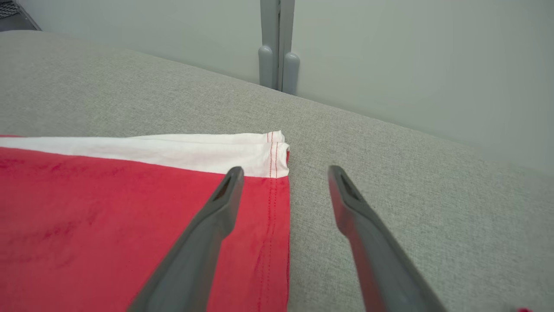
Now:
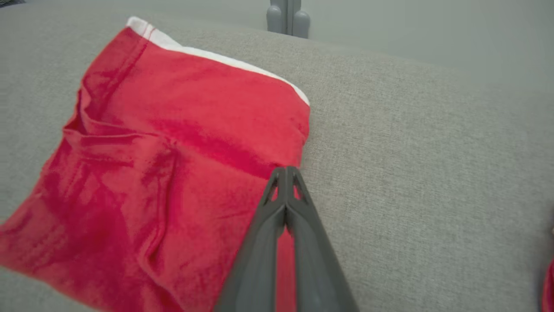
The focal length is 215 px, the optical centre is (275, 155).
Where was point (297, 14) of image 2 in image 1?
[288, 55]
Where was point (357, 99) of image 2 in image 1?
[317, 172]
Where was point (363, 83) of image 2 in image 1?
[327, 153]
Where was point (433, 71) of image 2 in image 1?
[402, 141]
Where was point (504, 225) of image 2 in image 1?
out of view
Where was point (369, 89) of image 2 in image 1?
[332, 161]
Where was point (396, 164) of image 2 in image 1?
[346, 253]
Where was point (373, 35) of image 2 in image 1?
[360, 81]
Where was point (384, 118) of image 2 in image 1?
hidden
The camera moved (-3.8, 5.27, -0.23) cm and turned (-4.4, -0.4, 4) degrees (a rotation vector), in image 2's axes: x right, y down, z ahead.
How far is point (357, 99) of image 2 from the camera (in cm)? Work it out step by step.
In image 1: (317, 172)
Lens distortion: small
With the camera's turn undone = (317, 172) rotated by (4.4, 0.4, -4) degrees = (319, 152)
Disparity in y = 152 − 99 = 53 px
Pixels from centre = 152 − 155 = -3 px
Depth = (focal length × move down − pixels from centre × move ahead) / disparity = (215 × 5.27 − (-3) × (-0.23)) / 53 = (1133.05 − 0.69) / 53 = 1132.36 / 53 = 21.4 cm
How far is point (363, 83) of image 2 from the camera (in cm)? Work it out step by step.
In image 1: (327, 153)
Lens distortion: small
With the camera's turn undone = (327, 153) rotated by (4.4, 0.4, -4) degrees = (328, 133)
Disparity in y = 133 − 83 = 50 px
Pixels from centre = 133 − 155 = -22 px
Depth = (focal length × move down − pixels from centre × move ahead) / disparity = (215 × 5.27 − (-22) × (-0.23)) / 50 = (1133.05 − 5.06) / 50 = 1127.99 / 50 = 22.6 cm
